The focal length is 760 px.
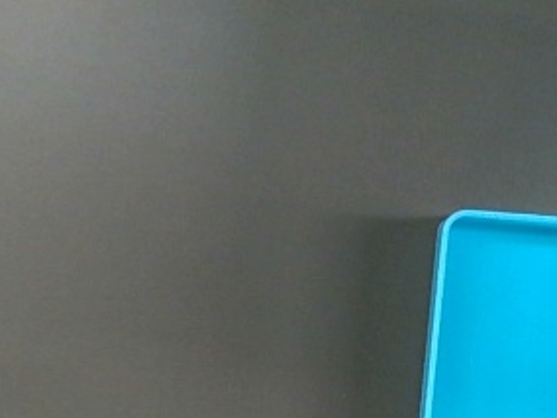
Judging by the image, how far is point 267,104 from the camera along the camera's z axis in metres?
0.567

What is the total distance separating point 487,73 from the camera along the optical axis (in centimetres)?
55.4

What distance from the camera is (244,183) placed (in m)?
0.571

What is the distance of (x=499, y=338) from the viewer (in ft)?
1.845

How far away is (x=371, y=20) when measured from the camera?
22.02 inches

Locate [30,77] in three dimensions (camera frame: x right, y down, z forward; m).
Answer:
(-0.181, -0.095, 0.582)

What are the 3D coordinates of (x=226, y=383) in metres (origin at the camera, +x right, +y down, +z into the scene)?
(-0.040, 0.134, 0.577)

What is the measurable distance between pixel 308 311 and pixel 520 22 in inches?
10.26

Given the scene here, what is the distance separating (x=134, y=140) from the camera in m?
0.577

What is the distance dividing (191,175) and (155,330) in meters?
0.121

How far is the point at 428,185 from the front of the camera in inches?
22.03

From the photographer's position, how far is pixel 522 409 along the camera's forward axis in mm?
563

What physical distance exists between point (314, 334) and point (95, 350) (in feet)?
0.554

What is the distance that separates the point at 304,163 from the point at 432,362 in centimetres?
17.8

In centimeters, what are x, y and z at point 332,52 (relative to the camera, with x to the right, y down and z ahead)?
(4.0, -11.2, 56.2)

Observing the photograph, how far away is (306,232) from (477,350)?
0.158 meters

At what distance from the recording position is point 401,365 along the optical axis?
1.852ft

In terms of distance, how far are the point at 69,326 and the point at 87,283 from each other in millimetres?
36
